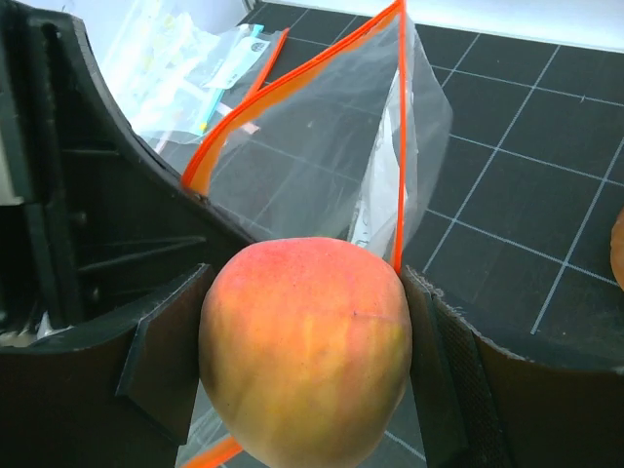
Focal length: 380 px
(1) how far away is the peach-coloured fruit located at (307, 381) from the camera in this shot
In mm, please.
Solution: 99 mm
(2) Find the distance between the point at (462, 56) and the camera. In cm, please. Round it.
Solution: 53 cm
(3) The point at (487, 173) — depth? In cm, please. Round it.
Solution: 42 cm
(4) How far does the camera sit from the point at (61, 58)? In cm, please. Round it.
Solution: 10 cm
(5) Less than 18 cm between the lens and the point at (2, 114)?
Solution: yep
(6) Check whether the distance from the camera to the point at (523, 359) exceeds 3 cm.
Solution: yep
